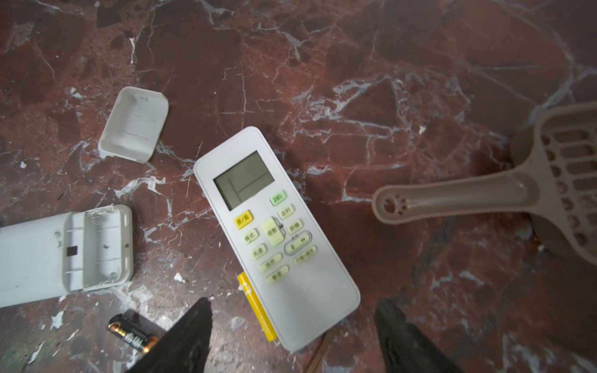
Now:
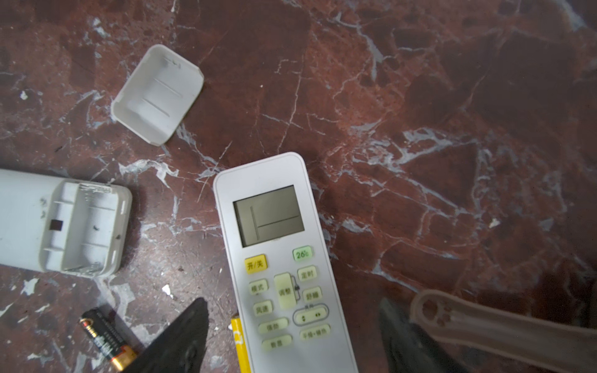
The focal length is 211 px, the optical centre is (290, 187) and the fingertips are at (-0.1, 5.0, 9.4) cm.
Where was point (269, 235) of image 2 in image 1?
[248, 194]
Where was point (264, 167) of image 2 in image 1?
[229, 145]
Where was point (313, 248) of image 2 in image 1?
[285, 190]
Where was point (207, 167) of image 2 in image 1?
[188, 167]
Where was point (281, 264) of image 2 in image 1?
[263, 213]
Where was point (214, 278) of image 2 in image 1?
[216, 252]
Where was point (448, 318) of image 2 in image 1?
[405, 207]
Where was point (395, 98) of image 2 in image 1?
[319, 67]
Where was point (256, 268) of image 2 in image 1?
[244, 222]
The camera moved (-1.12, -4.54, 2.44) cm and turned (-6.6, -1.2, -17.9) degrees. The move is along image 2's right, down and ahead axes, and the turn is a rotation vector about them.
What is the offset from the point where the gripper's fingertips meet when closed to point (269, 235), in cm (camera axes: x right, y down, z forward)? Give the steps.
In image 1: (248, 194)
Lens distortion: small
With the camera's turn undone = (248, 194) rotated by (6.6, 1.2, 17.9) degrees = (256, 157)
Disparity in y = 157 − 235 = -78 px
Pixels from centre = 157 − 187 = -30 px
Depth = (focal length × move down − pixels from centre × move ahead) / disparity = (211 × (-4.54) − (-30) × 2.44) / (-78) = (-957.94 − (-73.2)) / (-78) = -884.74 / (-78) = 11.3 cm
Right of the camera ≈ -1.1 cm
Down from the camera ≈ 2.4 cm
Offset = (right, down, depth) − fingertips = (-1.1, 2.4, 11.3) − (-0.1, 5.0, 9.4) = (-1.0, -2.6, 1.9) cm
Would closing now pinch that exact spot? no
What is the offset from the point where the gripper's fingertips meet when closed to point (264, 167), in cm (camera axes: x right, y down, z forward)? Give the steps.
In image 1: (229, 145)
Lens distortion: small
With the camera's turn undone = (229, 145) rotated by (6.6, 1.2, 17.9) degrees = (252, 103)
Disparity in y = 103 − 167 = -64 px
Pixels from centre = 103 − 187 = -84 px
Depth = (focal length × move down − pixels from centre × move ahead) / disparity = (211 × (-4.54) − (-84) × 2.44) / (-64) = (-957.94 − (-204.96)) / (-64) = -752.98 / (-64) = 11.8 cm
Right of the camera = (x − centre x) × depth / focal length = (264 − 290) × 11.8 / 211 = -1.5 cm
Down from the camera = (y − centre y) × depth / focal length = (167 − 187) × 11.8 / 211 = -1.1 cm
Offset = (right, down, depth) − fingertips = (-1.5, -1.1, 11.8) − (-0.1, 5.0, 9.4) = (-1.4, -6.1, 2.4) cm
Would closing now pinch that exact spot? no
